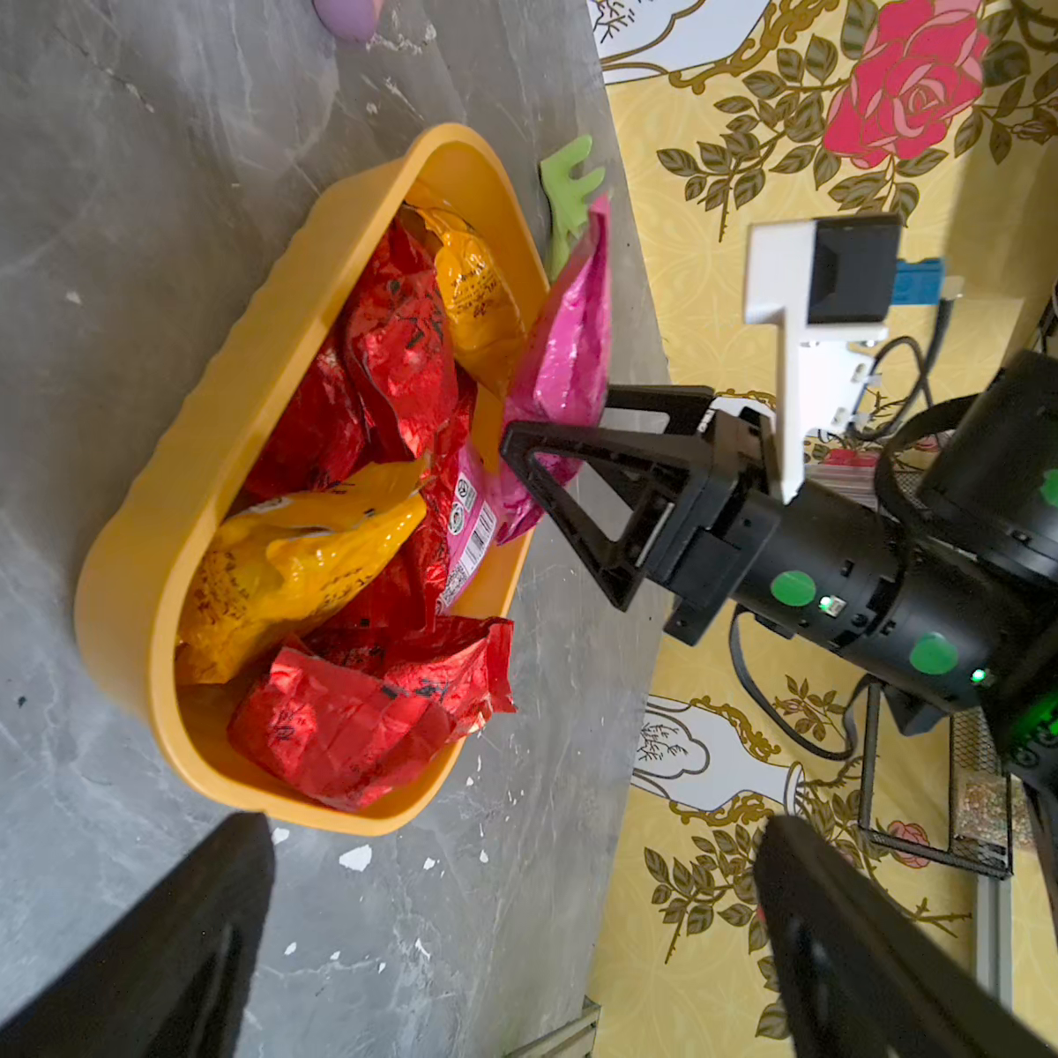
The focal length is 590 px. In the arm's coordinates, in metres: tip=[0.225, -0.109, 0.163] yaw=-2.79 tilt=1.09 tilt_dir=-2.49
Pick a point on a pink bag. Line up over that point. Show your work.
Pink bag: at (556, 380)
Where the gripper would land: (152, 701)
Gap right in the image ≈ 0.147 m
Gap up in the image ≈ 0.071 m
Image right, in the arm's axes = (cos(yaw), sin(yaw)) = (cos(-2.79), sin(-2.79)) = (-0.939, -0.344)
Image up, in the arm's axes = (-sin(yaw), cos(yaw)) = (0.344, -0.939)
Move = gap right × image right + gap up × image up = 0.147 × (-0.939, -0.344) + 0.071 × (0.344, -0.939) = (-0.114, -0.117) m
New position = tip + move = (0.225, -0.109) + (-0.114, -0.117) = (0.111, -0.226) m
Length of the move = √((-0.114)² + (-0.117)²) = 0.163 m
Lined up already (within 0.02 m)? 0.163 ≥ 0.02, so no
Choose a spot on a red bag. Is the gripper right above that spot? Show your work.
Red bag: at (362, 703)
Where the gripper would land: (152, 701)
Gap right in the image ≈ 0.044 m
Gap up in the image ≈ -0.014 m
Image right, in the arm's axes = (cos(yaw), sin(yaw)) = (cos(-2.79), sin(-2.79)) = (-0.939, -0.344)
Image up, in the arm's axes = (-sin(yaw), cos(yaw)) = (0.344, -0.939)
Move = gap right × image right + gap up × image up = 0.044 × (-0.939, -0.344) + (-0.014) × (0.344, -0.939) = (-0.046, -0.002) m
New position = tip + move = (0.225, -0.109) + (-0.046, -0.002) = (0.179, -0.111) m
Length of the move = √((-0.046)² + (-0.002)²) = 0.046 m
Lined up (within 0.02 m)? 0.046 ≥ 0.02, so no
